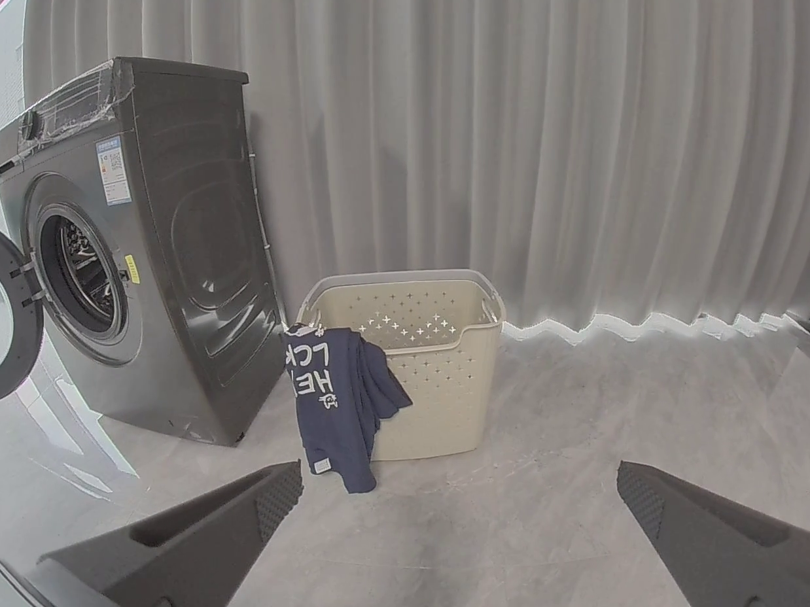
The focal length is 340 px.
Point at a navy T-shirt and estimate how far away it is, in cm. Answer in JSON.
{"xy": [337, 401], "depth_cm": 52.9}
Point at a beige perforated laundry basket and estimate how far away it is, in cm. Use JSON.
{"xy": [438, 371], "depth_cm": 59.8}
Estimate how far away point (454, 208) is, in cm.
98.9
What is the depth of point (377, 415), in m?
0.60
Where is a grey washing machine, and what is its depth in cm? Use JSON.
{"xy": [175, 239], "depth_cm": 51.5}
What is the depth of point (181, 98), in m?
0.47
